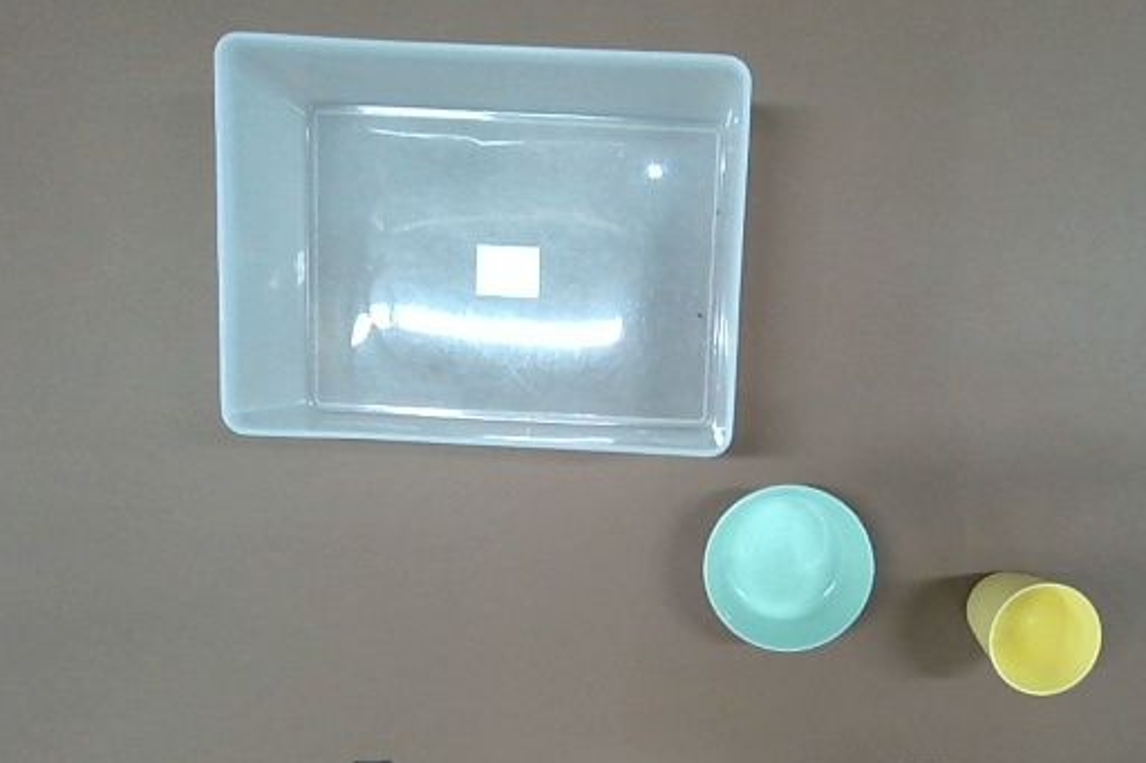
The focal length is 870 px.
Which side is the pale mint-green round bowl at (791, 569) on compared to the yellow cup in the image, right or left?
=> left
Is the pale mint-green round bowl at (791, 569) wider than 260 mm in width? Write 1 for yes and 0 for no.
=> 0
